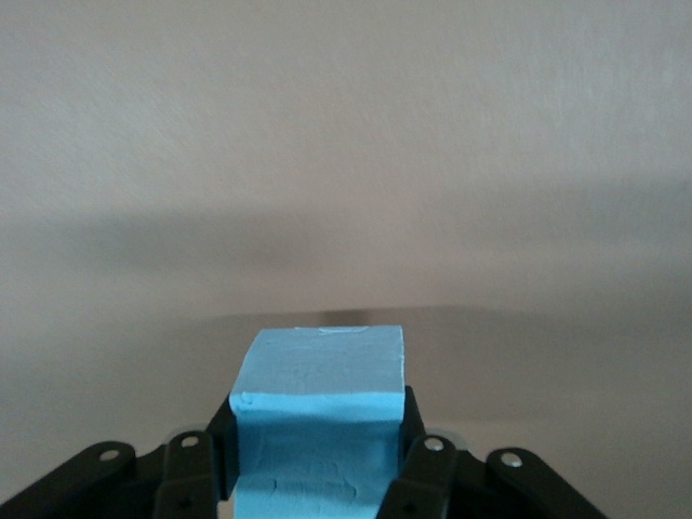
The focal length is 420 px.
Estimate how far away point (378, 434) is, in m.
0.133
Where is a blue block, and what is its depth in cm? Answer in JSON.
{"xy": [318, 391], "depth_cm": 13.4}
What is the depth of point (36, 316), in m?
0.226
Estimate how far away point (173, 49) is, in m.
0.193
